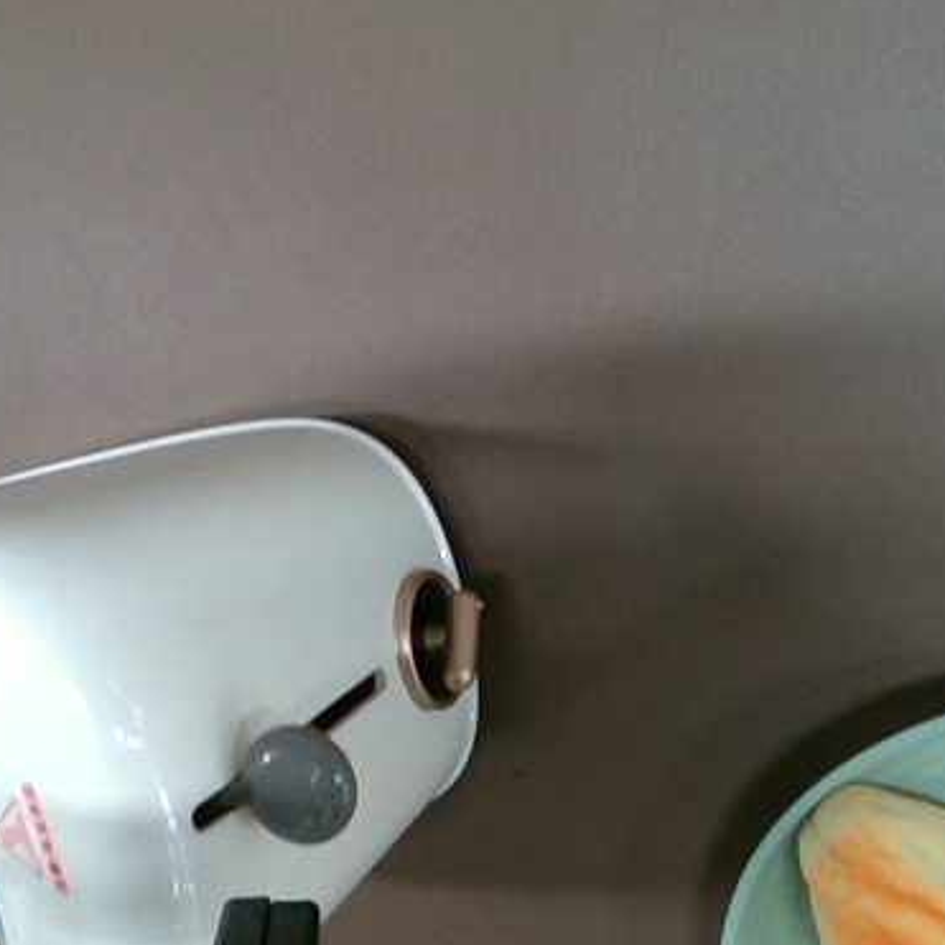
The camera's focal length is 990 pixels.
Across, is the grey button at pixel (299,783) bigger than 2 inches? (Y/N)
N.

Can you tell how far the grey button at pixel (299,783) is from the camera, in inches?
7.4

